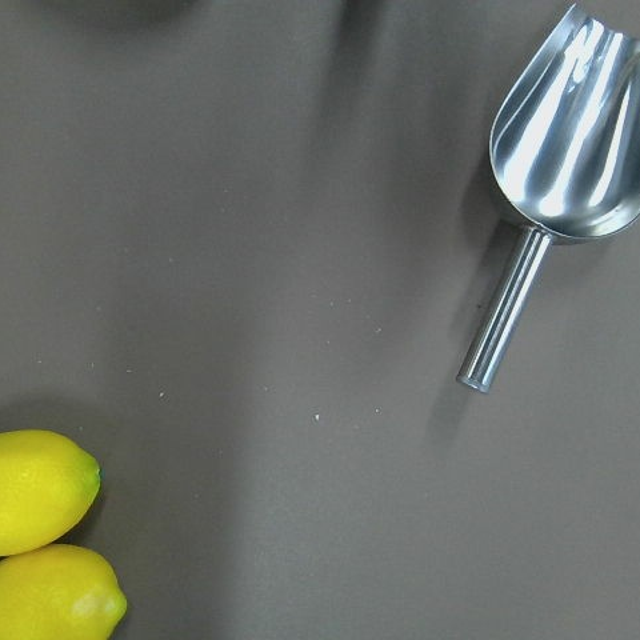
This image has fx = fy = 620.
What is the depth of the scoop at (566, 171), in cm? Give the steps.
True span ≈ 22.5 cm
Endpoints: (461, 382), (633, 38)
Span in pixels = √((633 − 461)² + (382 − 38)²) = 385 px
Depth = focal length × true span / span in pixels = 620 × 22.5 / 385 = 36.2 cm
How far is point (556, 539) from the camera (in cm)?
38.3
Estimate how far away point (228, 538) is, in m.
0.38
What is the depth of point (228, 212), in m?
0.38
